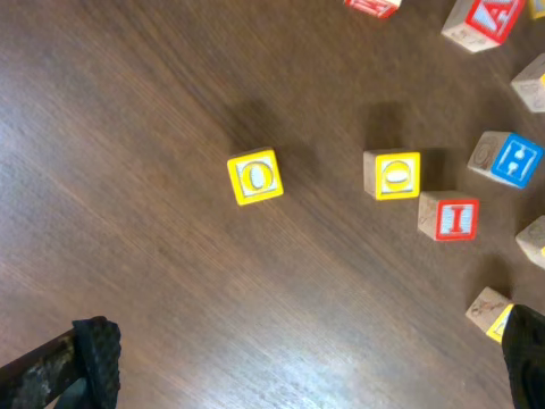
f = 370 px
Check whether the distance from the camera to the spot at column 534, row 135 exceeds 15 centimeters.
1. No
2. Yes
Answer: 2. Yes
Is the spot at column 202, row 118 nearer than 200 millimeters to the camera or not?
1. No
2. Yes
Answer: 1. No
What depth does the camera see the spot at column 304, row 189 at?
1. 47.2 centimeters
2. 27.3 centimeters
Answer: 2. 27.3 centimeters
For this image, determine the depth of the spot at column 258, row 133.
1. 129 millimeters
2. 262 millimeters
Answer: 2. 262 millimeters
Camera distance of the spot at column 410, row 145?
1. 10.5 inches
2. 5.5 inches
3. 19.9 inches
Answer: 1. 10.5 inches
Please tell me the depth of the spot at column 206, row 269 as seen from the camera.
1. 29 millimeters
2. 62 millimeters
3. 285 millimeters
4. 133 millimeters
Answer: 3. 285 millimeters
